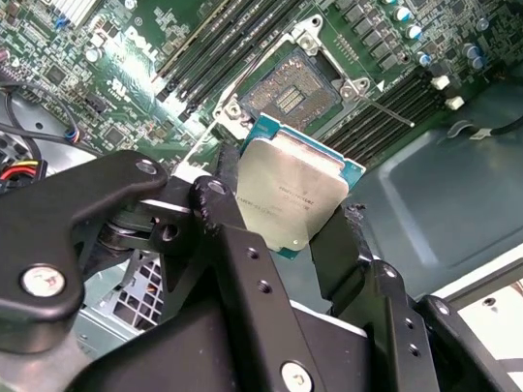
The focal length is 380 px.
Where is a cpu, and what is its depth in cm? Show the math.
Pixel: (290, 190)
Edge pixels: (238, 164), (331, 215)
Span in pixels = √((331 - 238)² + (215 - 164)²) = 106 px
True span ≈ 4.1 cm
Distance from the camera = focal length × true span / span in pixels = 380 × 4.1 / 106 = 14.7 cm
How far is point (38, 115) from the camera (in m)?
0.31
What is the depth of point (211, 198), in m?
0.11
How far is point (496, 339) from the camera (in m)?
0.35
